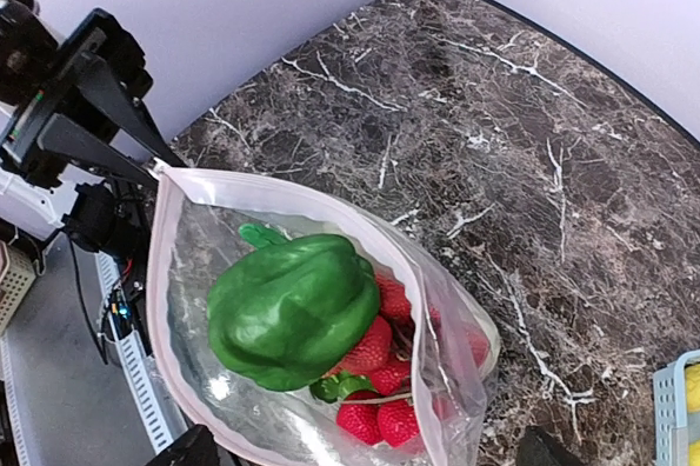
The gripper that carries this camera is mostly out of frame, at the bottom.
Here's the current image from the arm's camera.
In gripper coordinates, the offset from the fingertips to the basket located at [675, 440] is 264 mm to the right, 167 mm down and 90 mm forward.
